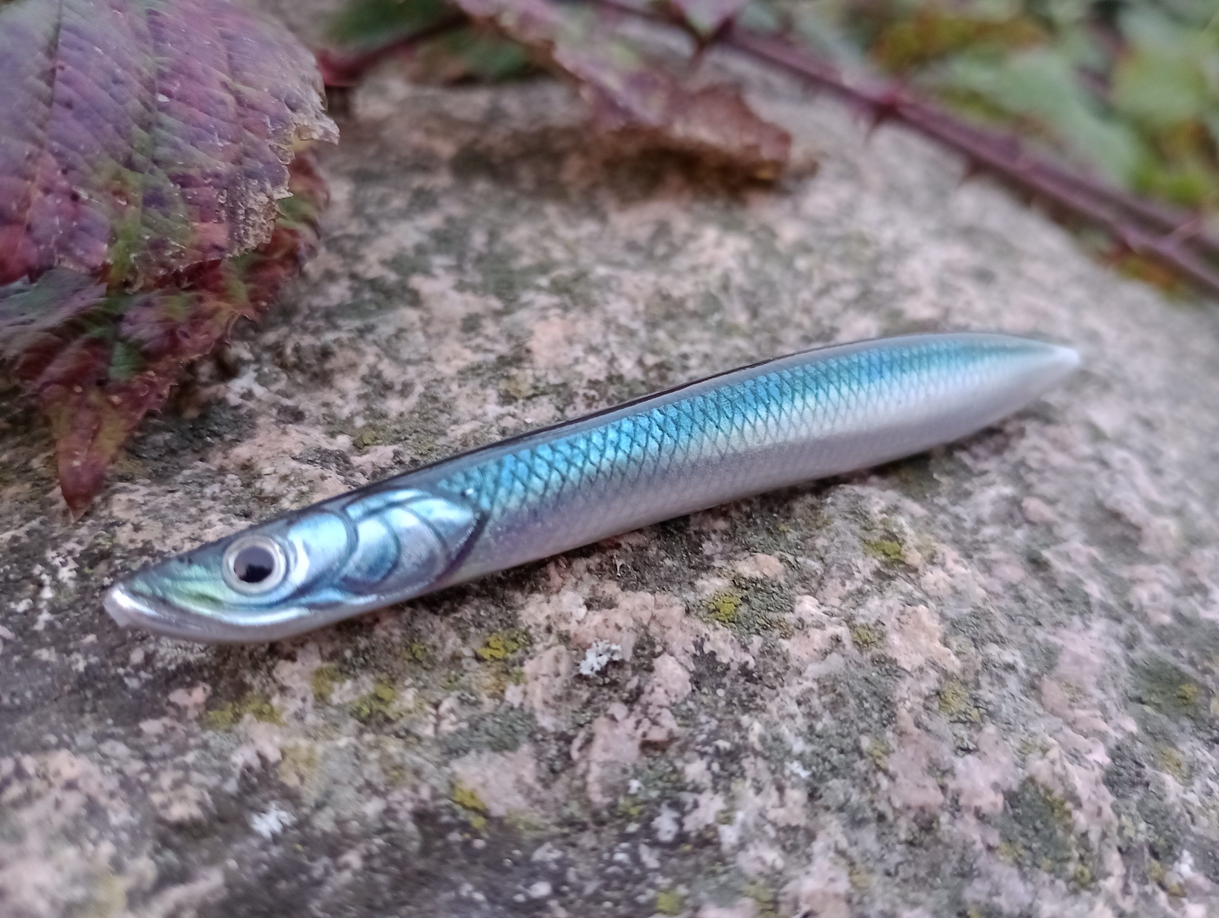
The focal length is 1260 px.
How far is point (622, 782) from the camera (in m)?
0.126
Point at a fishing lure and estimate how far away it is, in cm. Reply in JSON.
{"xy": [589, 479], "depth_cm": 13.7}
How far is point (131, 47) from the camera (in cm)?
12.9
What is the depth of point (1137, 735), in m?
0.140
